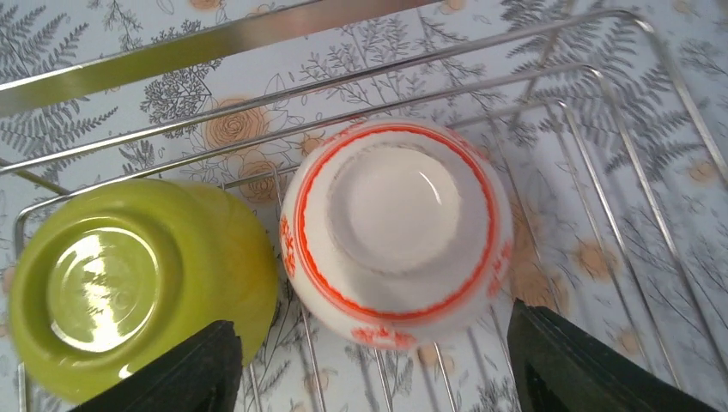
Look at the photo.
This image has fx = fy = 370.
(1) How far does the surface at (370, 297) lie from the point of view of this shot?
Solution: Roughly 13.9 cm from the viewpoint.
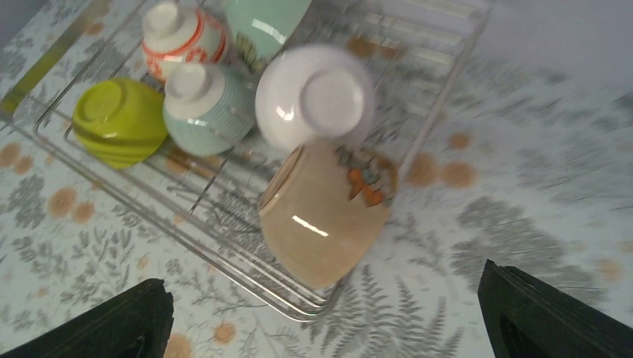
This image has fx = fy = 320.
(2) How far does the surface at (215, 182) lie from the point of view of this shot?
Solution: Roughly 37.5 cm from the viewpoint.
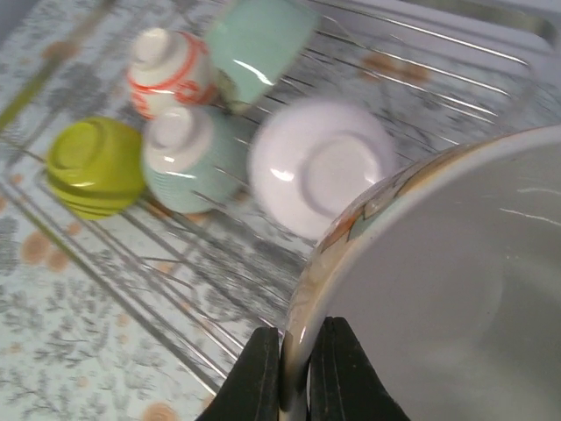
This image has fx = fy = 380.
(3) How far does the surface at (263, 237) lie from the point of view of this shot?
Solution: Roughly 36.1 cm from the viewpoint.
